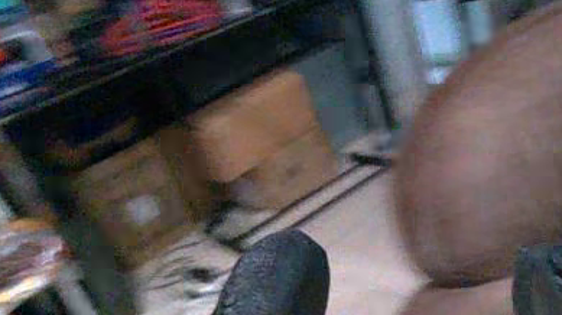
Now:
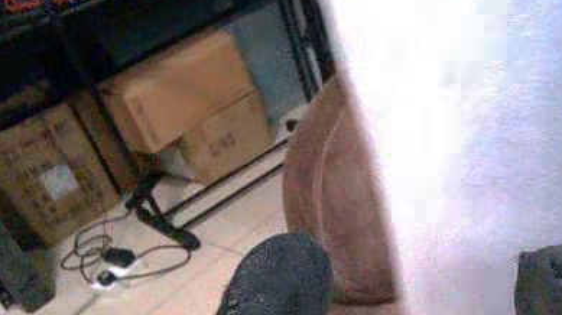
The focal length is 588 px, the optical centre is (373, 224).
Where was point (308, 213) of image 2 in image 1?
[403, 208]
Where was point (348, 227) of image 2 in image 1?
[439, 219]
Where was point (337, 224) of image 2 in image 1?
[429, 217]
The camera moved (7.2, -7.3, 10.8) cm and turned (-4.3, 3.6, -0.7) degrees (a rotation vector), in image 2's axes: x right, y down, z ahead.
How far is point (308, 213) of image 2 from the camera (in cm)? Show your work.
Match in image 1: (403, 208)
Lens distortion: small
Without the rotation = (403, 208) rotated by (4.3, -3.6, 0.7) degrees = (367, 164)
Disparity in x = 367 − 308 = 59 px
Pixels from centre = 367 − 373 = -6 px
Depth = (focal length × move right − pixels from centre × move ahead) / disparity = (588 × 7.2 − (-6) × 10.8) / 59 = (4233.6 − (-64.8)) / 59 = 4298.4 / 59 = 72.9 cm
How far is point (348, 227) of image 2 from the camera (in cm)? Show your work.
Match in image 1: (439, 219)
Lens distortion: small
Without the rotation = (439, 219) rotated by (4.3, -3.6, 0.7) degrees = (402, 175)
Disparity in x = 402 − 348 = 54 px
Pixels from centre = 402 − 373 = 29 px
Depth = (focal length × move right − pixels from centre × move ahead) / disparity = (588 × 7.2 − 29 × 10.8) / 54 = (4233.6 − 313.2) / 54 = 3920.4 / 54 = 72.6 cm
